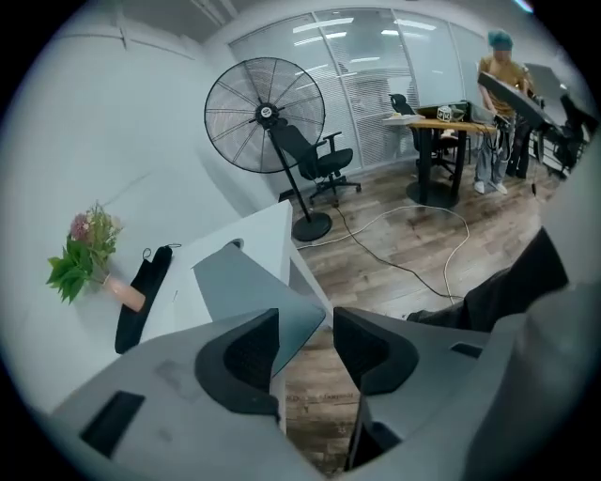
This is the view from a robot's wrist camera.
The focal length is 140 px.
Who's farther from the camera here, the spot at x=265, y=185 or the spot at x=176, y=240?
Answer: spot at x=265, y=185
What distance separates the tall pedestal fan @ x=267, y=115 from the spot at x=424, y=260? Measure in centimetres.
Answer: 135.0
